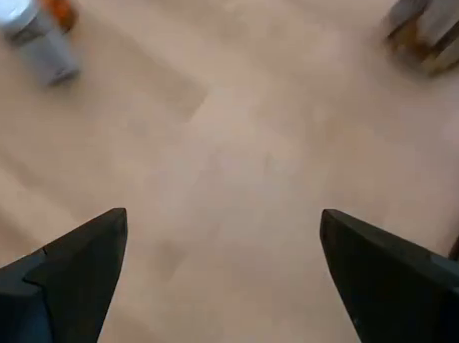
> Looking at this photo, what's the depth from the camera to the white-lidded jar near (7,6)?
27 centimetres
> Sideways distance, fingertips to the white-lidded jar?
Left: 17 centimetres
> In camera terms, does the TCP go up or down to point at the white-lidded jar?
Up
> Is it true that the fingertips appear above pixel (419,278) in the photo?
Yes
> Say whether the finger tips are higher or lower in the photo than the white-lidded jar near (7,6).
Lower
